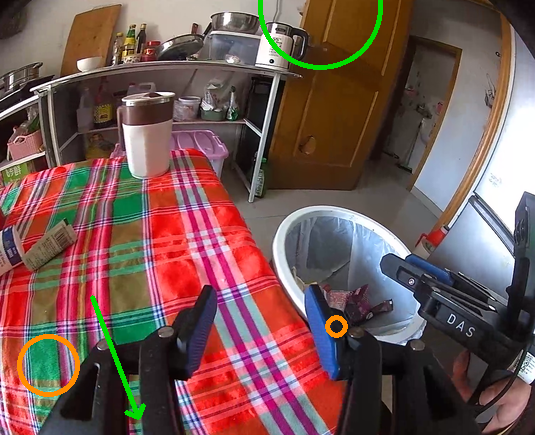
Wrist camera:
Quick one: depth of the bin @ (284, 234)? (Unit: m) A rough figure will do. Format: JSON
{"value_m": 0.27}
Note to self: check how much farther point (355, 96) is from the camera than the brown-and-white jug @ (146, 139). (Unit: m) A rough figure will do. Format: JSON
{"value_m": 0.83}
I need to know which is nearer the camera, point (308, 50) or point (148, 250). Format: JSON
{"value": "point (148, 250)"}
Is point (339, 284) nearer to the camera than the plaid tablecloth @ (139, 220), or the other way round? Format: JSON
{"value": "plaid tablecloth @ (139, 220)"}
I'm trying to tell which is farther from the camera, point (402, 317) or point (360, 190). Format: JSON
{"value": "point (360, 190)"}
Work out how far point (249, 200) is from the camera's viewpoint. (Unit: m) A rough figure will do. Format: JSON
{"value_m": 1.20}
